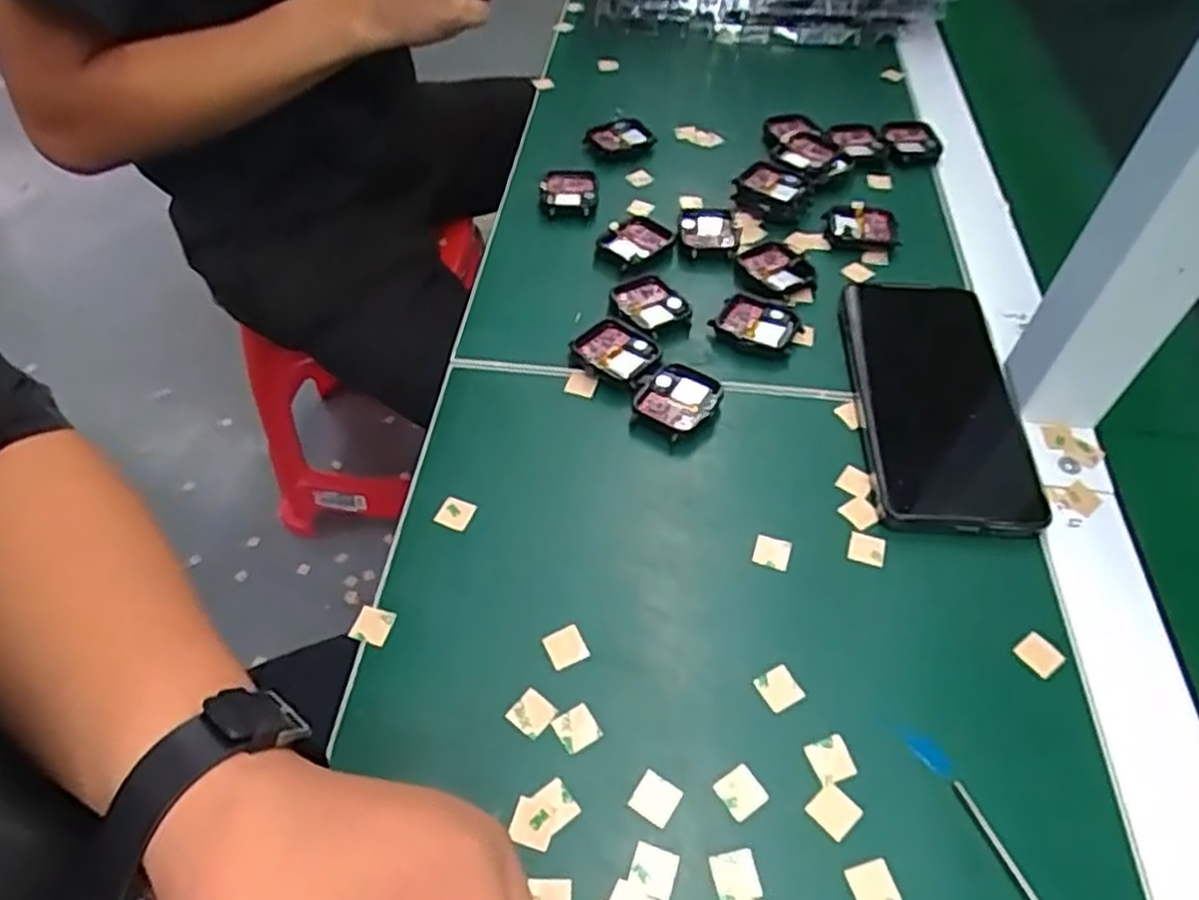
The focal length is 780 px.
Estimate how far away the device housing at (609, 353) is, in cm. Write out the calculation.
Endpoints: (578, 336), (653, 369)
Actual size ≈ 4.5 cm
Size in pixels = √((653 - 578)² + (369 - 336)²) = 82 px
Distance from the camera = focal length × actual size / size in pixels = 780 × 4.5 / 82 = 42.8 cm
